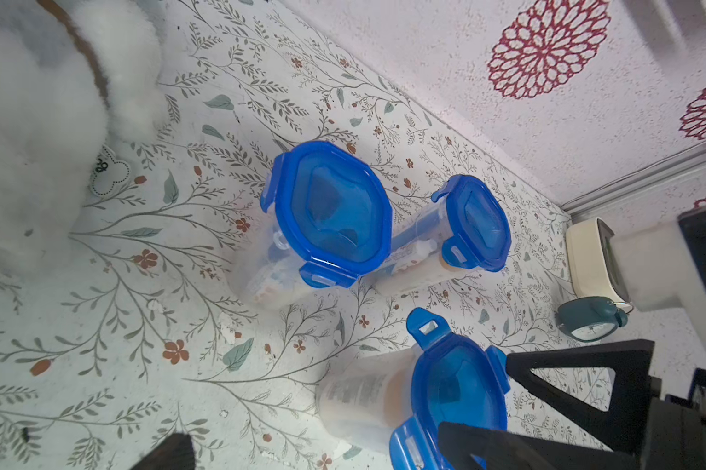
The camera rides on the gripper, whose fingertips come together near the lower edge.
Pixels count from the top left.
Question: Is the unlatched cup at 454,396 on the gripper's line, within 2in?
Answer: No.

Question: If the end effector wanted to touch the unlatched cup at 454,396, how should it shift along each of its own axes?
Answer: Right by 2.6in; down by 2.5in; forward by 3.1in.

